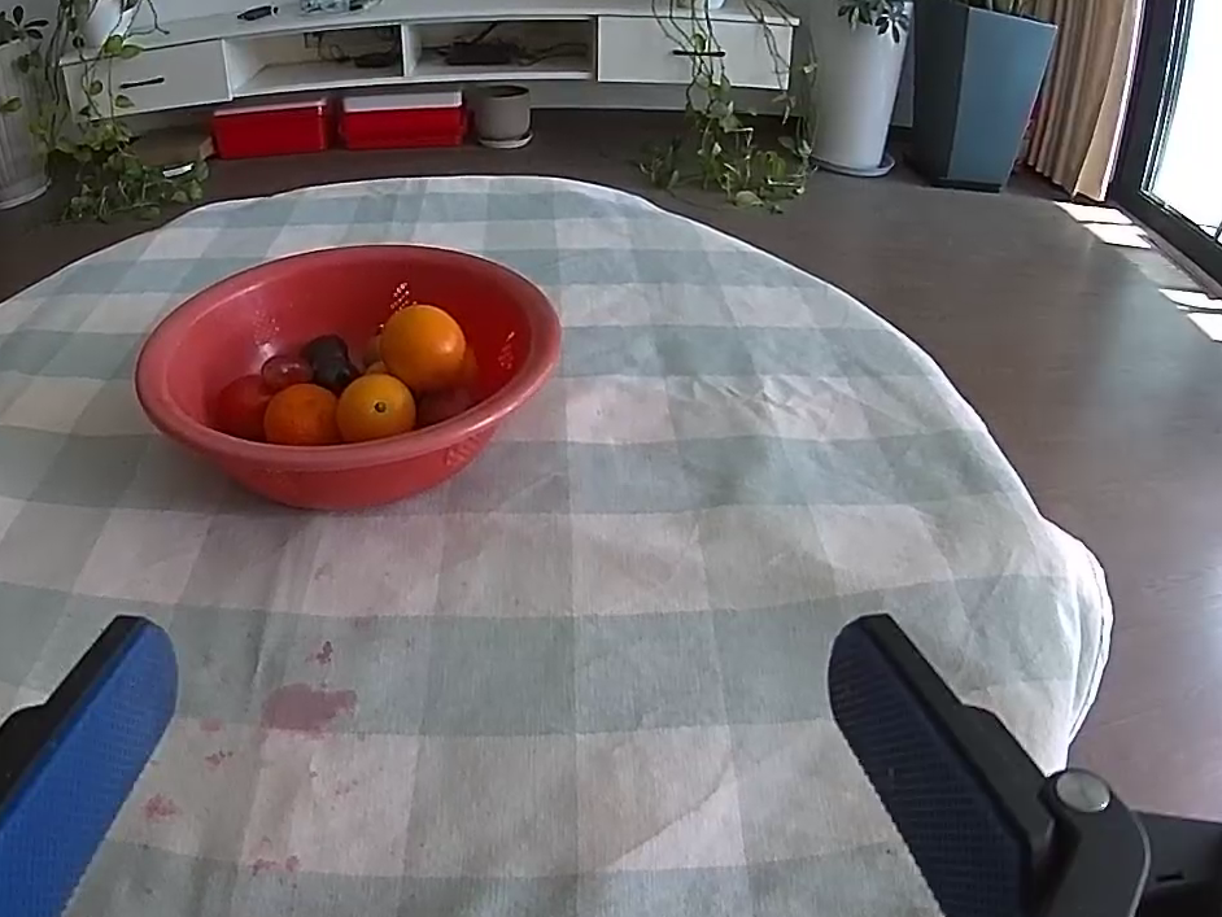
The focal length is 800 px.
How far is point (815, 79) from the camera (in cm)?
193.5
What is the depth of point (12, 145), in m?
1.985
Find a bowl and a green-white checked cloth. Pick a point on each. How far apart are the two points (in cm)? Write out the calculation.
Bowl: pixel (262, 310), depth ≈ 42.2 cm
Green-white checked cloth: pixel (500, 848), depth ≈ 21.7 cm
Offset in the image plane ≈ 22.7 cm
Depth offset = 42.2 - 21.7 = 20.5 cm
Total distance = sqrt(offset in the image plane^2 + depth offset^2) = sqrt(22.7^2 + 20.5^2) = 30.6 cm
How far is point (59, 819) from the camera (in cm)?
7.1
